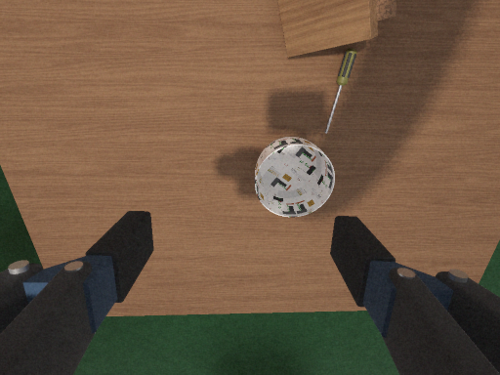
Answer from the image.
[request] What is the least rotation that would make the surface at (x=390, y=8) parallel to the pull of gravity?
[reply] 90°.
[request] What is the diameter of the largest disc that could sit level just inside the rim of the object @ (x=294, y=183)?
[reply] 10.0 cm.
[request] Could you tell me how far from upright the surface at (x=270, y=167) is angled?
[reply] 90°.
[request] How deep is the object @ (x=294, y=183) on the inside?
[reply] 6.0 cm.
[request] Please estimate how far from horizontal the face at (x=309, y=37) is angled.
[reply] 41°.
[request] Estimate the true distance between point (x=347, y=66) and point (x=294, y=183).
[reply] 17.1 cm.
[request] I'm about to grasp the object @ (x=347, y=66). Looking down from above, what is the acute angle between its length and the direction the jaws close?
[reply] 81°.
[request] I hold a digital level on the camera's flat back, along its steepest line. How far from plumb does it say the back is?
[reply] 64°.
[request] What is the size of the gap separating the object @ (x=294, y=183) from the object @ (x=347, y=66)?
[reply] 2.3 cm.
